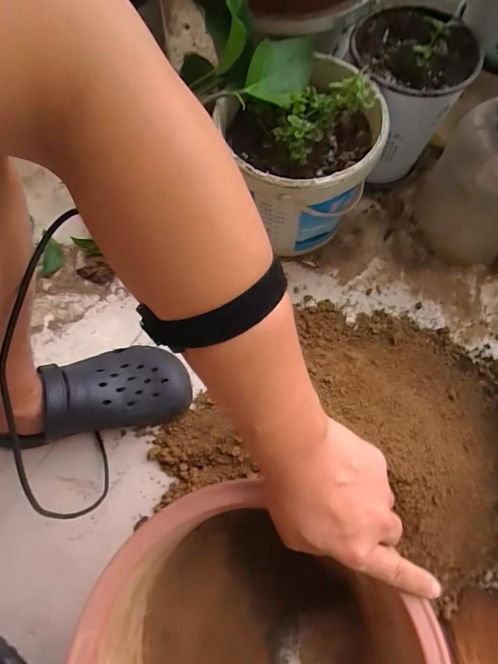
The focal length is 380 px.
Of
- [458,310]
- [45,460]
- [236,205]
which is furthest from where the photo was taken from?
[458,310]

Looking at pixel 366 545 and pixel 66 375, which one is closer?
pixel 366 545

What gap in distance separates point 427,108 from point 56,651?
776mm

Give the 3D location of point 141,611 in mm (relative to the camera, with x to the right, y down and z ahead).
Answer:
(-101, 265, 356)

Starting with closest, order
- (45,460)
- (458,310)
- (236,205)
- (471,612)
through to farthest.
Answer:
(236,205) → (471,612) → (45,460) → (458,310)

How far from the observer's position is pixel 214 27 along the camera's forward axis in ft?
1.494

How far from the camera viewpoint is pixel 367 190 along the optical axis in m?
0.602

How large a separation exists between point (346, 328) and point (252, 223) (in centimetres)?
38.5

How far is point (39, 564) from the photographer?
1.510 feet

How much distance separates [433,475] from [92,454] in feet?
1.354

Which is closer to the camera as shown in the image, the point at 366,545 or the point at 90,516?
the point at 366,545

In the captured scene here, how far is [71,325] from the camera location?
560 mm

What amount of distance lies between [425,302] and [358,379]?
0.631 ft

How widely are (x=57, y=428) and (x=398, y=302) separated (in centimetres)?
49.1

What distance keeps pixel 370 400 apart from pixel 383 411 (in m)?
0.018

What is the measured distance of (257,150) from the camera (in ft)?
1.608

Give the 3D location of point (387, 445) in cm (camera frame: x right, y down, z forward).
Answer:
(14.3, 11.7, 38.9)

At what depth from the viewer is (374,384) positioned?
0.444 meters

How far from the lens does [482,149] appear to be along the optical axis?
1.525 ft

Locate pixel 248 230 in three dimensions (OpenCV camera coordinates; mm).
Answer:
(0, -50, 185)

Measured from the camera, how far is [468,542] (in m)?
0.415

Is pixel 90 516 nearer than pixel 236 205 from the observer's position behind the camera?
No

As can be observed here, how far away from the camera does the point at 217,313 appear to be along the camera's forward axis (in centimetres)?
19.3
